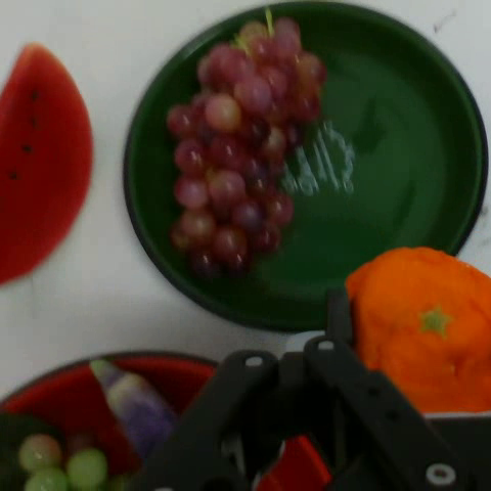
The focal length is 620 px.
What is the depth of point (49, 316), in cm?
38.8
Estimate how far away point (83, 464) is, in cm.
31.8
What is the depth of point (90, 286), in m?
0.392
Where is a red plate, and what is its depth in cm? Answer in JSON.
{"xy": [61, 385], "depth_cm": 33.9}
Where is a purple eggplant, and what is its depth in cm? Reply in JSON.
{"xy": [139, 404], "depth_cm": 32.4}
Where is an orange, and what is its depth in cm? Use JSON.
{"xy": [431, 327], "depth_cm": 17.0}
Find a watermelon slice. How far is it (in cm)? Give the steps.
Location: (41, 164)
Edge pixels: (47, 49), (47, 258)
Size in the image = 258 - 49 = 209 px
True size ≈ 12.3 cm
Depth = focal length * true size / size in the image = 620 * 12.3 / 209 = 36.5 cm
